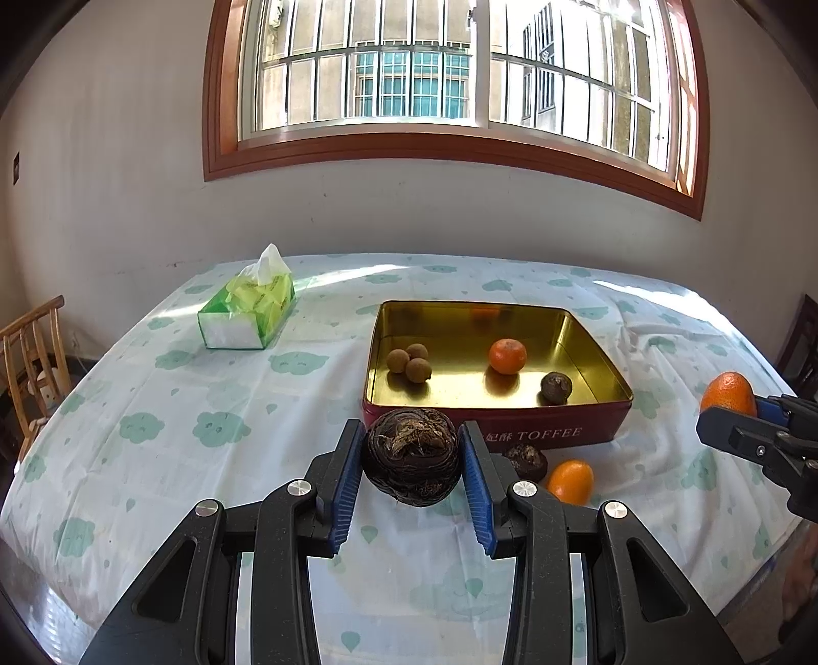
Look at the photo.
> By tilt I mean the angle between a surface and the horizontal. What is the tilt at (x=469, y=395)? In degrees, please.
0
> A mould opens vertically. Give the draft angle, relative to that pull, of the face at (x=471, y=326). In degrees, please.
0
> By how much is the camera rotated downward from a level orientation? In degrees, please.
31
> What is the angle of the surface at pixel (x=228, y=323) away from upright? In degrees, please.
8
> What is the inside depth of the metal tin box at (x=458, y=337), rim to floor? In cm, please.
4.7
